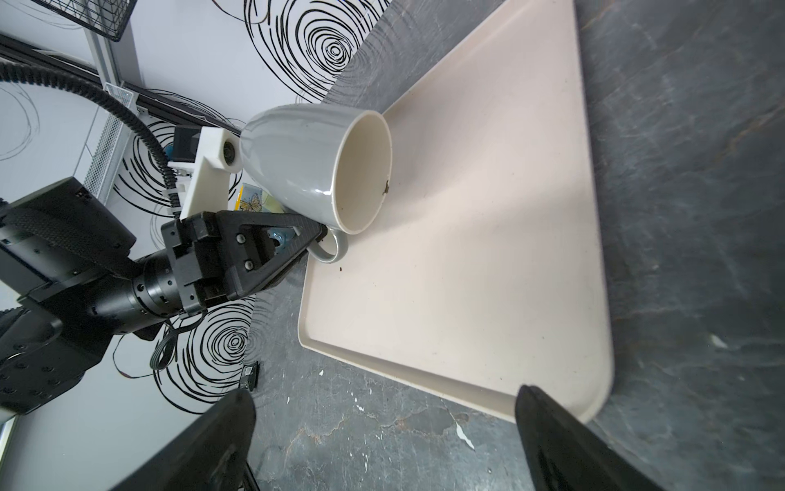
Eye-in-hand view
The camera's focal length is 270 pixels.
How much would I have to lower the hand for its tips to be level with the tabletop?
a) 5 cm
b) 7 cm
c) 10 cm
c
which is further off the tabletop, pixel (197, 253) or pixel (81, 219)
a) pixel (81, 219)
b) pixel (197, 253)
a
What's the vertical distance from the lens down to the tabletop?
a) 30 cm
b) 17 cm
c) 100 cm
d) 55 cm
b
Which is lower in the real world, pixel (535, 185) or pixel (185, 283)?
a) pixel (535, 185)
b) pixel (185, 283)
a
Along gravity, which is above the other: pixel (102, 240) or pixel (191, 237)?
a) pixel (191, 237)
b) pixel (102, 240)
b
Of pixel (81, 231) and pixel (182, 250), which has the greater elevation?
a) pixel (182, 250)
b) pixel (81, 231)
b
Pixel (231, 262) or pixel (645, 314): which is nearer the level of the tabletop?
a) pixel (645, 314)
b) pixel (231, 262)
a
